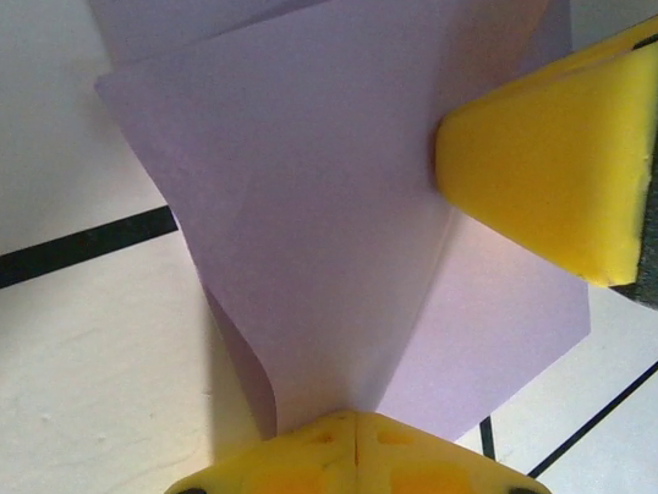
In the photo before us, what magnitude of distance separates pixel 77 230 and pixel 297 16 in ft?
0.148

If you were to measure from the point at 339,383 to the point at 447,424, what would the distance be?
35 mm

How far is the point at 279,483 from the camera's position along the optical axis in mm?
71

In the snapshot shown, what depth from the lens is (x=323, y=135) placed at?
0.081 metres

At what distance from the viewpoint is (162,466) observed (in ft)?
0.248

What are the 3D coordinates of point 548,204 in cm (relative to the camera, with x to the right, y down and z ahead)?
(3.4, -0.6, 7.3)

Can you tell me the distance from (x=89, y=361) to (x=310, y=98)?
0.051m

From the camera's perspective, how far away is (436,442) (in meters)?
0.076

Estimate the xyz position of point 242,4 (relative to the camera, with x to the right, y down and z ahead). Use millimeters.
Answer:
(-12, -35, 71)

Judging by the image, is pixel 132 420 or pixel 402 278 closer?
pixel 132 420

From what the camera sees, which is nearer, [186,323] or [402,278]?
[186,323]

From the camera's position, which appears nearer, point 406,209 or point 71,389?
point 71,389

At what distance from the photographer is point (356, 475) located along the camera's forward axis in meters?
0.067

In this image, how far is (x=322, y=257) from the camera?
3.33 inches

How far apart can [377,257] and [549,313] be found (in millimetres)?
61

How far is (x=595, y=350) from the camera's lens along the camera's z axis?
13.9cm

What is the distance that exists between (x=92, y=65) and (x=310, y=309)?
49mm

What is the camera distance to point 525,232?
7.7 centimetres

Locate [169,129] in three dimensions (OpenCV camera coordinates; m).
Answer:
(-0.022, -0.016, 0.068)

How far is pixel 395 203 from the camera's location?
91mm
